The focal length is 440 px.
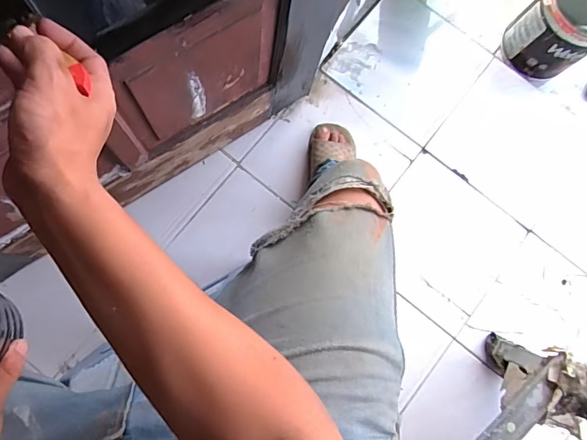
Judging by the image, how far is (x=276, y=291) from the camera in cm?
40.7

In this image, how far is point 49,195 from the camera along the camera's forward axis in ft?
0.788

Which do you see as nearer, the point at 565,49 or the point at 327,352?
the point at 327,352

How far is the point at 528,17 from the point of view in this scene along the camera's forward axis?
42.25 inches

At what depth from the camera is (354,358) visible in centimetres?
37.2

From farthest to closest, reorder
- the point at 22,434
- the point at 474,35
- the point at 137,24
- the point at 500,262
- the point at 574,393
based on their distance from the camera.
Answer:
the point at 474,35 > the point at 500,262 > the point at 574,393 > the point at 137,24 > the point at 22,434

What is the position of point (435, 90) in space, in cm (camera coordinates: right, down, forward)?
(33.2, -30.6, 106.1)

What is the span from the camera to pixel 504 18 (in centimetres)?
115.3

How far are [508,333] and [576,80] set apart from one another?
0.697m

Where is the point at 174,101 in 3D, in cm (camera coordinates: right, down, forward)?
(-18.4, -18.3, 66.0)

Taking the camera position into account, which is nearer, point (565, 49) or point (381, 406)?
point (381, 406)

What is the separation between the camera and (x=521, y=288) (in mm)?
1017

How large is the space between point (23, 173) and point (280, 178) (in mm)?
749

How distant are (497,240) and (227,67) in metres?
0.734

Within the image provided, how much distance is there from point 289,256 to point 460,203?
699 millimetres

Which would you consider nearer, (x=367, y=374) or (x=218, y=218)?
(x=367, y=374)

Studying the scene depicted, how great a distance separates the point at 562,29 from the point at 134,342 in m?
1.130

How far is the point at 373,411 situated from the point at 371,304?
9.3cm

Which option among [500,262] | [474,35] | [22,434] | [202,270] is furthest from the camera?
[474,35]

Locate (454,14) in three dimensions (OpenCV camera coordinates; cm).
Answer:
(43.3, -55.9, 122.8)

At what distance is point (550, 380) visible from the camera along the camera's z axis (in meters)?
0.718

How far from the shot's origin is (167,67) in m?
0.562

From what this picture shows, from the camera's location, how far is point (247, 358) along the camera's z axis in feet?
0.860
